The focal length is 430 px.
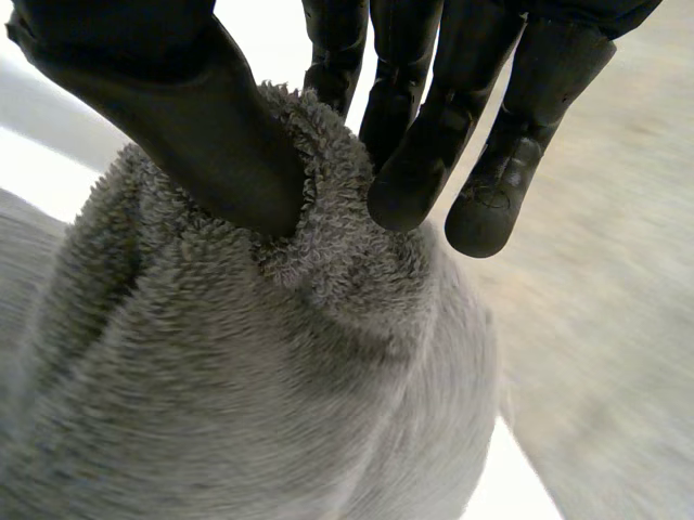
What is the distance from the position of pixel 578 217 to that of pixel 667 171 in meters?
0.121

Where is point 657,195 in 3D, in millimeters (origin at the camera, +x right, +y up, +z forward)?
(424, 82, 570)

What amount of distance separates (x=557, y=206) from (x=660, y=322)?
212mm

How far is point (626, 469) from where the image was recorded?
1.651 feet

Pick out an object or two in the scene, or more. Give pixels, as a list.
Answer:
- towel (272, 412)

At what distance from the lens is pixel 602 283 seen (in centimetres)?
57.9

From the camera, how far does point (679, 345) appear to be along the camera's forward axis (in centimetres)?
50.9

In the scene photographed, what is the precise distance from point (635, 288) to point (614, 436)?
0.189 m

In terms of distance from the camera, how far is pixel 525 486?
1.654 ft

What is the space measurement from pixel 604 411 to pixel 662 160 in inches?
13.68

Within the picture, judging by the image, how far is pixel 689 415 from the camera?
0.484 metres

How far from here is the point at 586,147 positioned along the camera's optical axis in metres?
0.650

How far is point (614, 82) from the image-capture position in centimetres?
65.4

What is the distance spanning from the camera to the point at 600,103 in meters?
0.657

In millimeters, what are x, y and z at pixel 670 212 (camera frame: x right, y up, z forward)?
(430, 57, 555)
